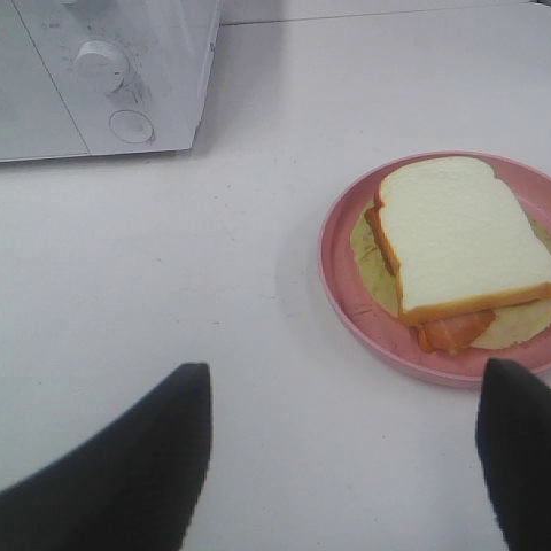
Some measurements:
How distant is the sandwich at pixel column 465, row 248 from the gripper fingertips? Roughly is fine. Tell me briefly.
28 cm in a straight line.
